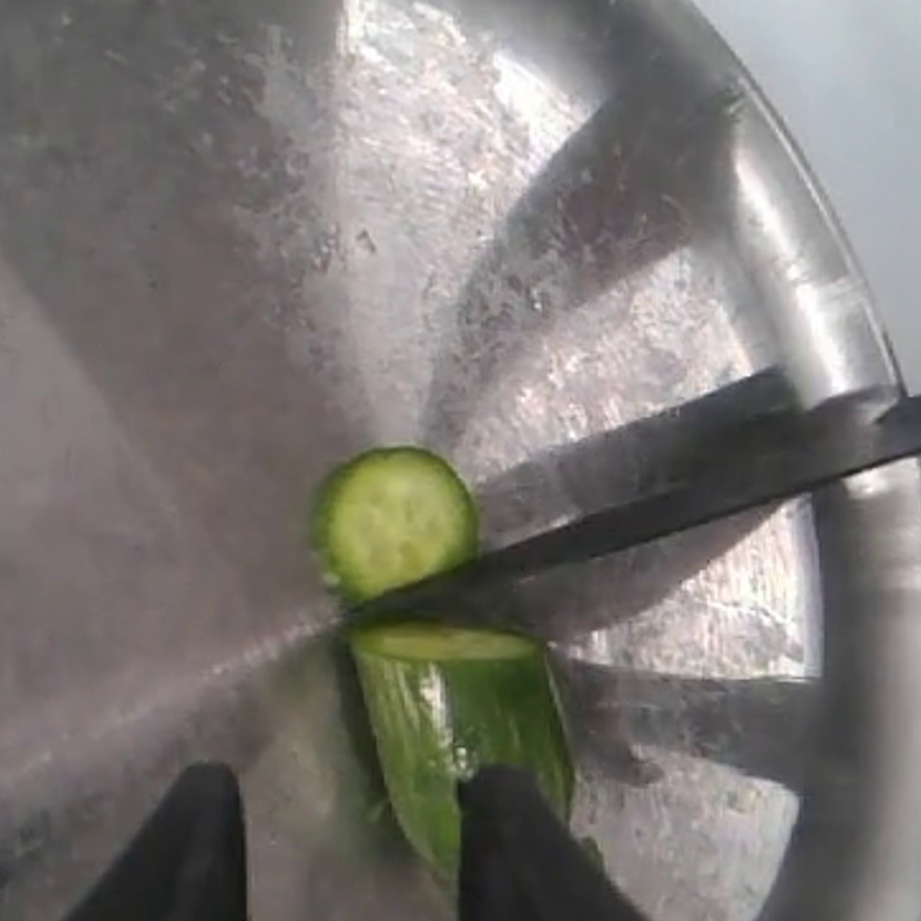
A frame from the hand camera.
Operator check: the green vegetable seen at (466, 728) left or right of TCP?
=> Should be right.
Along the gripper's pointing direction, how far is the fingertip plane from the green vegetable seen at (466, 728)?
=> About 4.1 centimetres.
